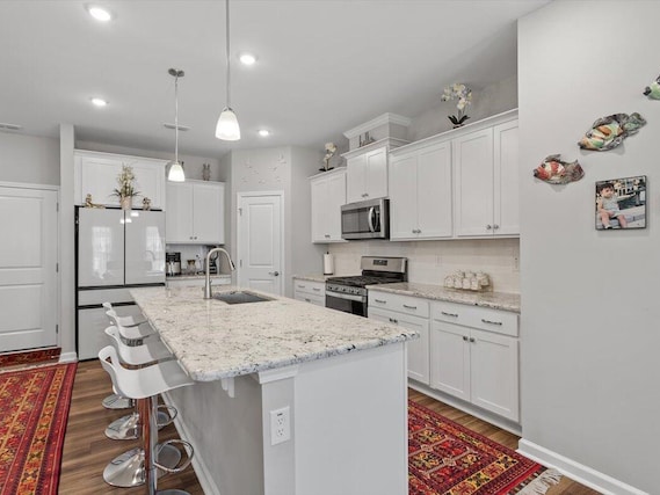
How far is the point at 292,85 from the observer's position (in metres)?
3.21

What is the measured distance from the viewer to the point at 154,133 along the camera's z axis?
4.45 metres

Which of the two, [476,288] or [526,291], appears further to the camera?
[476,288]

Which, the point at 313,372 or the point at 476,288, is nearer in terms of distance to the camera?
the point at 313,372

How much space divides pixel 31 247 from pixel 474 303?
520cm

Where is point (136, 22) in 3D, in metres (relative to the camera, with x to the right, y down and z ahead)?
(-1.24, -1.44, 2.27)

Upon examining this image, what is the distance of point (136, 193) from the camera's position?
14.9 ft

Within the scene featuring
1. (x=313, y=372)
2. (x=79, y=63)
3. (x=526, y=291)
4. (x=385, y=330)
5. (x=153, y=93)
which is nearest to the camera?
(x=313, y=372)

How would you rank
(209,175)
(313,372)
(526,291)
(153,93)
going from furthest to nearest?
(209,175), (153,93), (526,291), (313,372)

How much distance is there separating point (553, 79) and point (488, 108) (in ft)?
3.85

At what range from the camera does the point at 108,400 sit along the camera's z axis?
9.73ft

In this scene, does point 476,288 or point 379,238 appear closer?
point 476,288

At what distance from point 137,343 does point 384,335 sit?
200 cm

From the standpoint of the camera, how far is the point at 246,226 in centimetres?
514

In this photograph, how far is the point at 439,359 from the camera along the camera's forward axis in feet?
9.64

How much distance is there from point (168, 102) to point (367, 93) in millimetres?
1952

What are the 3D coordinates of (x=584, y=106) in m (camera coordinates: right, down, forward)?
(1.39, -0.78, 1.99)

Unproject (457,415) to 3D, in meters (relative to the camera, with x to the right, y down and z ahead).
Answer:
(0.98, 1.30, 2.78)

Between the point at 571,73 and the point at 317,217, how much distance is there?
3.44 m

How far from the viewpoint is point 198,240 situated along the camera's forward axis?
17.2ft

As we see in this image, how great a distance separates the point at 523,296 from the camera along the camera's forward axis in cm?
229

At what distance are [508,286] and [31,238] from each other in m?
5.48

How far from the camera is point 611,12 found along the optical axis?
1879mm
